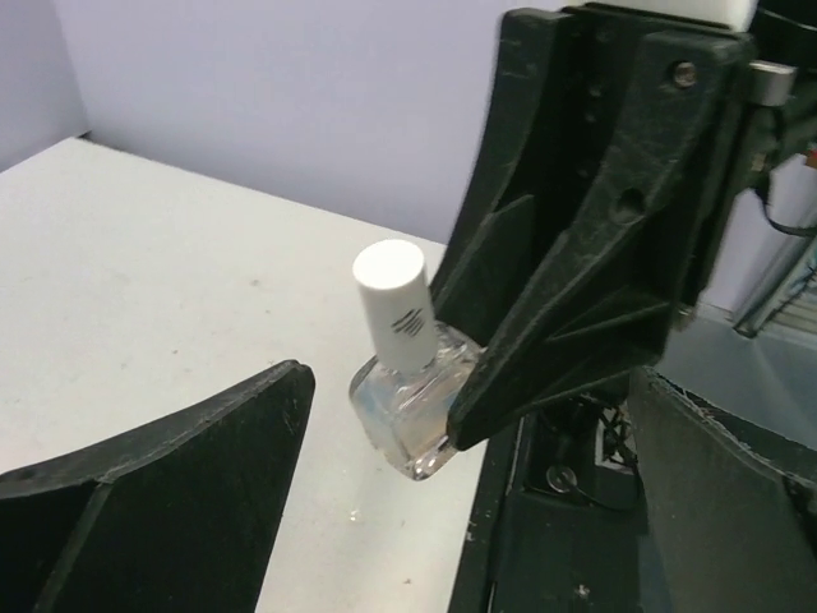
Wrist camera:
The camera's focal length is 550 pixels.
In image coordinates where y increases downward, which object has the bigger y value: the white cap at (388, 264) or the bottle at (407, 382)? the bottle
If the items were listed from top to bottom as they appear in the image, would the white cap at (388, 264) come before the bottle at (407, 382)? yes
